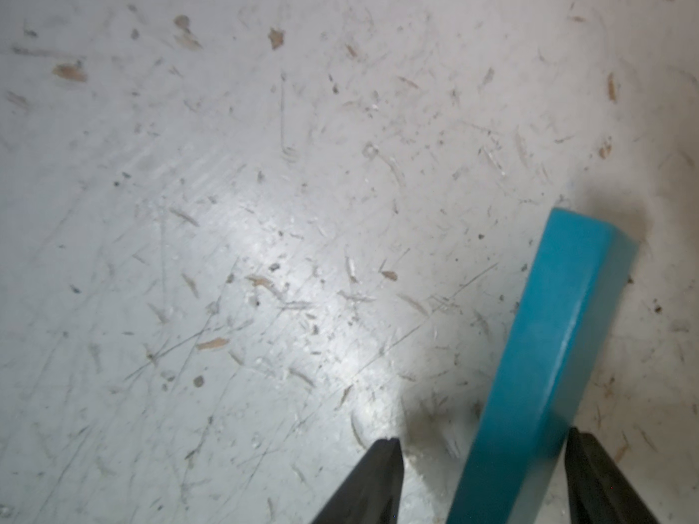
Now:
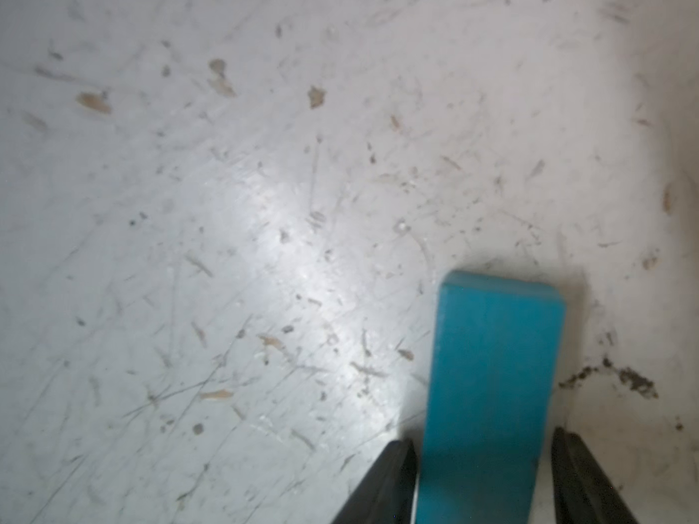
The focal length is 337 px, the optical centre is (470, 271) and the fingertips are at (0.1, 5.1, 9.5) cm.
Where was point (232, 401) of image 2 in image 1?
[228, 348]
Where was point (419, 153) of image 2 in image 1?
[377, 77]
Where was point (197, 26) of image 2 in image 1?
out of view
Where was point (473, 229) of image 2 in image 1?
[437, 143]
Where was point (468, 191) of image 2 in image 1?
[428, 107]
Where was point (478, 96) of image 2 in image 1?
[425, 15]
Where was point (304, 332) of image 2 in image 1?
[290, 267]
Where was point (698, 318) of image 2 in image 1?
[658, 196]
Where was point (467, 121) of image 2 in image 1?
[418, 41]
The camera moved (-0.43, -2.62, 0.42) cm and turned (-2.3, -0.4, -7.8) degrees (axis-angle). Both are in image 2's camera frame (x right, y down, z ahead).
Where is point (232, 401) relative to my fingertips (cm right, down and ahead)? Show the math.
Same point in image 1: (228, 348)
Lens distortion: small
Without the rotation = (228, 348) rotated by (2.3, 0.4, 7.8) degrees = (226, 301)
Disparity in y = 301 - 401 = -100 px
Pixels from centre = 301 - 271 = 30 px
Depth = (focal length · move down - pixels from centre · move ahead) / disparity = (337 · (-2.62) - 30 · 0.42) / (-100) = (-882.94 - 12.6) / (-100) = -895.54 / (-100) = 9.0 cm
Right of the camera ≈ -6.4 cm
Down from the camera ≈ 3.2 cm
Offset = (right, down, depth) - fingertips = (-6.4, 3.2, 9.0) - (0.1, 5.1, 9.5) = (-6.5, -1.9, -0.5) cm
Between the fingers? no
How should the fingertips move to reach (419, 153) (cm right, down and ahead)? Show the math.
Same point in image 1: (377, 77)
Lens distortion: small
Without the rotation = (377, 77) rotated by (2.3, 0.4, 7.8) degrees = (406, 48)
Disparity in y = 48 - 153 = -105 px
Pixels from centre = 48 - 271 = -223 px
Depth = (focal length · move down - pixels from centre · move ahead) / disparity = (337 · (-2.62) - (-223) · 0.42) / (-105) = (-882.94 - (-93.66)) / (-105) = -789.28 / (-105) = 7.5 cm
Right of the camera = (x - centre x) · depth / focal length = (419 - 470) · 7.5 / 337 = -1.1 cm
Down from the camera = (y - centre y) · depth / focal length = (153 - 271) · 7.5 / 337 = -2.6 cm
Offset = (right, down, depth) - fingertips = (-1.1, -2.6, 7.5) - (0.1, 5.1, 9.5) = (-1.2, -7.7, -2.0) cm
Between the fingers? no
